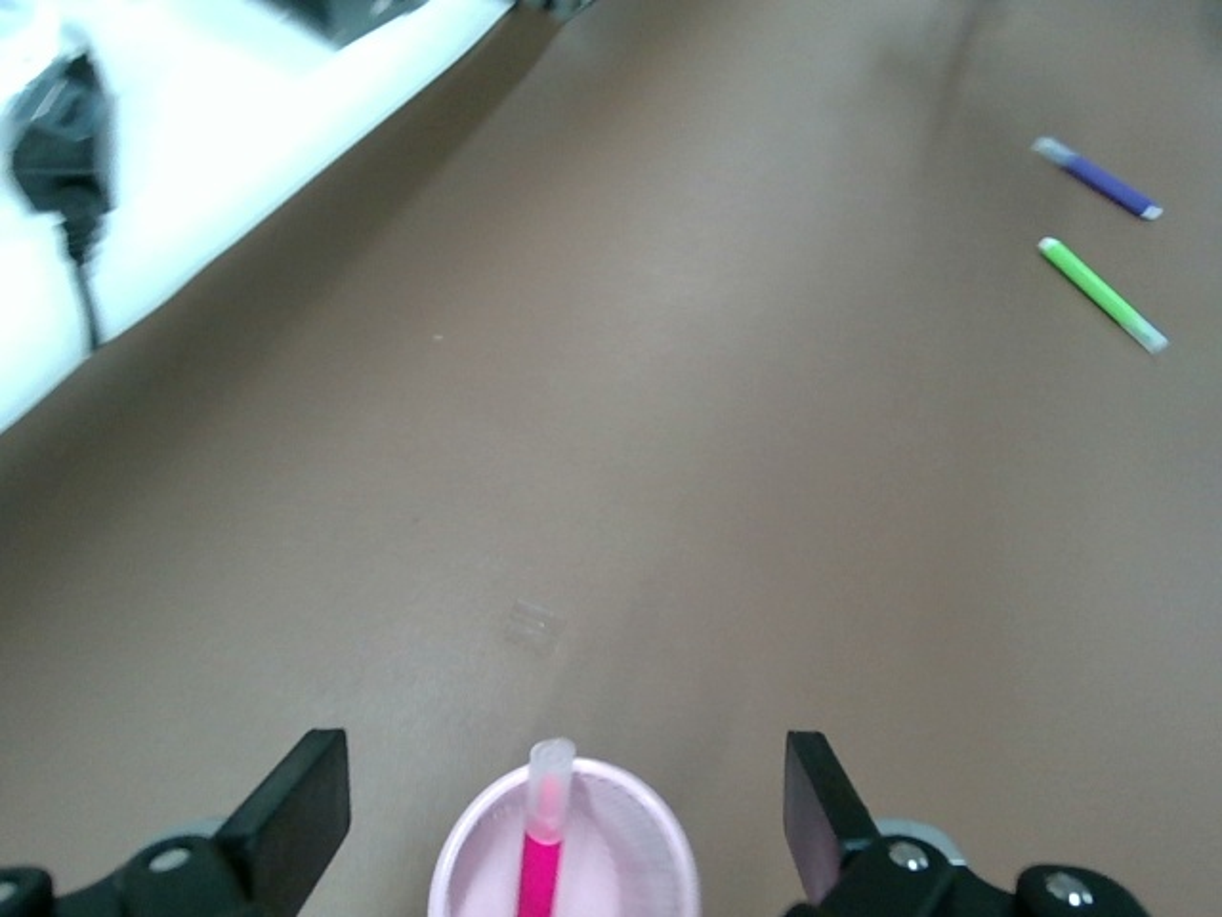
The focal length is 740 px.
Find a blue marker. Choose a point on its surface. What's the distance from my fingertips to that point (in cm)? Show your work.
Where the fingertips would meet: pixel (570, 746), depth ≈ 16.4 cm
Blue marker: pixel (1051, 148), depth ≈ 75.9 cm
Forward = object depth - fingertip depth = 75.9 - 16.4 = 59.5 cm
Right of the fingertips ≈ 46.0 cm
Down from the fingertips ≈ -39.2 cm
Straight-line distance = √(forward² + right² + down²) = √(59.5² + 46.0² + (-39.2)²) = 84.8 cm
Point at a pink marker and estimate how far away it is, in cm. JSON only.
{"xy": [548, 784], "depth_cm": 25.0}
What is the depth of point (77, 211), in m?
0.412
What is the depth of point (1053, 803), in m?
0.391
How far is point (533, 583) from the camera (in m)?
0.393
